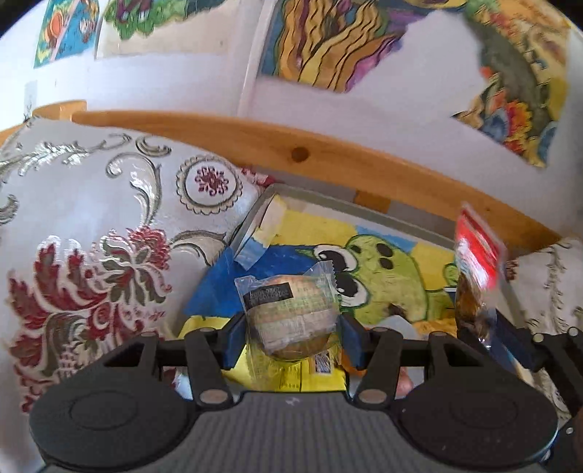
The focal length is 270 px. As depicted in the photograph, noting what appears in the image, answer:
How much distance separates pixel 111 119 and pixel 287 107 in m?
0.258

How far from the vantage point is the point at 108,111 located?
0.287 metres

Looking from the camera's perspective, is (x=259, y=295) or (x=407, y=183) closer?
(x=259, y=295)

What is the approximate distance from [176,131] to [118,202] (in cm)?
15.8

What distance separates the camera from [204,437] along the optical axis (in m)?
0.044

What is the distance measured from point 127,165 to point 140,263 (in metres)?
0.091

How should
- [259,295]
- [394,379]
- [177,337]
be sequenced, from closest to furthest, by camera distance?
[394,379] → [259,295] → [177,337]

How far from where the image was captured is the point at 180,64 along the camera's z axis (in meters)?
0.302

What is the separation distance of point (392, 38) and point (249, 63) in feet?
0.666

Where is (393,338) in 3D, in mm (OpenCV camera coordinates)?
(37, 32, 92)

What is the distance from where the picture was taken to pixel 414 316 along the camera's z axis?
0.850 feet

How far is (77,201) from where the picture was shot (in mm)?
164

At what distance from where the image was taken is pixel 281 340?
12.8 cm

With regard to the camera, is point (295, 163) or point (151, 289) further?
point (295, 163)

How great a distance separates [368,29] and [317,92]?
0.414 feet

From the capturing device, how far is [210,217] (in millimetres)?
226

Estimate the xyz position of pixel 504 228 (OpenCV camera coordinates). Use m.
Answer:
(0.326, -0.038, 0.325)

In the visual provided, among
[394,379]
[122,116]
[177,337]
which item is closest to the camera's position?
[394,379]

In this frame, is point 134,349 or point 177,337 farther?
point 177,337

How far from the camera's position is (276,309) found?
135 mm

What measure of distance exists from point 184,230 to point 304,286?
0.119 metres

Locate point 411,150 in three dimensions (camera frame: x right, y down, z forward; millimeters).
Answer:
(174, -152, 353)

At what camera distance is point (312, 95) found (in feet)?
1.069
